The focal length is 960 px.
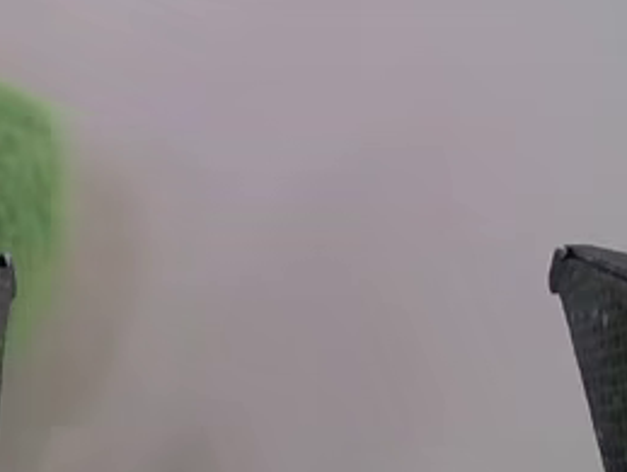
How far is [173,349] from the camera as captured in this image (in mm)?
150

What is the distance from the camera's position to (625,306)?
0.091 m

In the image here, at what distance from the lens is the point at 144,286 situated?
0.156 m

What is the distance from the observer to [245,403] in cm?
14.5

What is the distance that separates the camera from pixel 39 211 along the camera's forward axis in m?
0.141

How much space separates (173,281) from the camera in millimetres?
157

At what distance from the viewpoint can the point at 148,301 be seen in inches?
6.08
